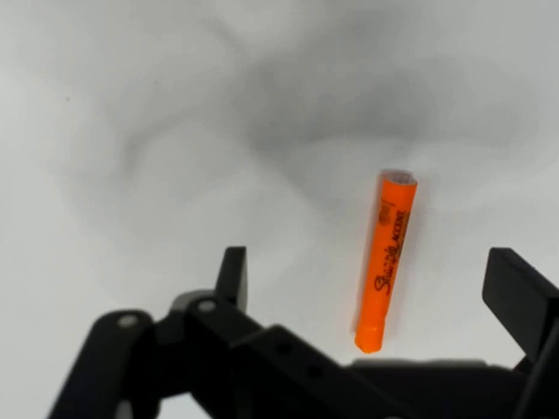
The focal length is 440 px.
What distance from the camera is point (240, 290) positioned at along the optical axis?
0.131 metres

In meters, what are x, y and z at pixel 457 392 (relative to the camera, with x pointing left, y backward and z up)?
(-0.035, -0.087, -0.036)

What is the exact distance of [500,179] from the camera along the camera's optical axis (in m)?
0.249

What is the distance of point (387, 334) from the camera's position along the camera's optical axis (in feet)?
0.970

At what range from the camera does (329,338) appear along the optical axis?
302 mm

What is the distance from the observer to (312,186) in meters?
0.259

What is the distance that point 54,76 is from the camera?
24.7 cm

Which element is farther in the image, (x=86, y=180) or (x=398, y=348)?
(x=398, y=348)

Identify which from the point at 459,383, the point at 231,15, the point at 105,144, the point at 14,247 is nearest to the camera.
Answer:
the point at 459,383

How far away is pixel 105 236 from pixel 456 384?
0.803 feet

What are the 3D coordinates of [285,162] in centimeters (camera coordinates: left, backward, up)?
(-0.4, -25.5, 2.7)

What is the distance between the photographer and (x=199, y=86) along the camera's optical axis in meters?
0.242

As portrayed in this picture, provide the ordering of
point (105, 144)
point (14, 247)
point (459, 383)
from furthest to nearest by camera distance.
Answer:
1. point (14, 247)
2. point (105, 144)
3. point (459, 383)

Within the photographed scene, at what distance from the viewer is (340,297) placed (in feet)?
0.944

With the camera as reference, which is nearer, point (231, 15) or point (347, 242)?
point (231, 15)

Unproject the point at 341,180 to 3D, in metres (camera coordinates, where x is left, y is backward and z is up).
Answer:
(-0.036, -0.256, 0.017)

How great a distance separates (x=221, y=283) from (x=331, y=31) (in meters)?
0.156

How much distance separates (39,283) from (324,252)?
0.641 ft

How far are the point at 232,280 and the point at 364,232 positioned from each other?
15.2 centimetres

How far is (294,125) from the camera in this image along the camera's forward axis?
0.808 feet

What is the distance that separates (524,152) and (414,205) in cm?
6.5

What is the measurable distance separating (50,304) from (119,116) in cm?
14.9

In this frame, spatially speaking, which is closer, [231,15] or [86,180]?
[231,15]
